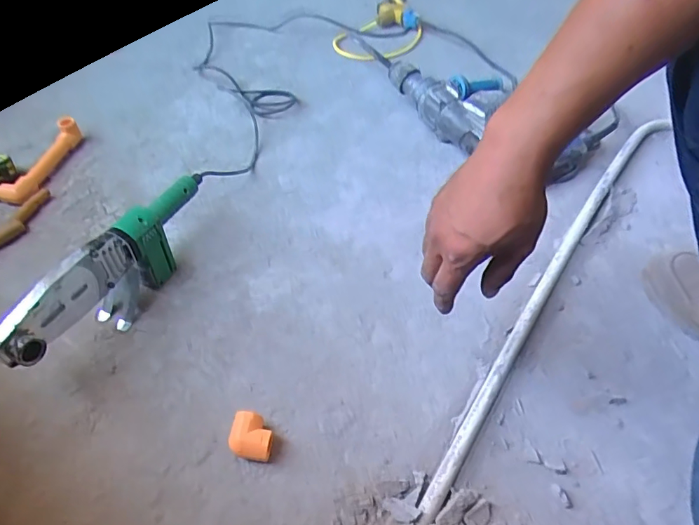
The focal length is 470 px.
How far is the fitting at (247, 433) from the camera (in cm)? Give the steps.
Edges: (251, 410), (251, 461)
Physical span ≈ 6.0 cm
Apparent span = 461 - 410 = 51 px
Distance = focal length * physical span / apparent span = 470 * 6.0 / 51 = 55.3 cm
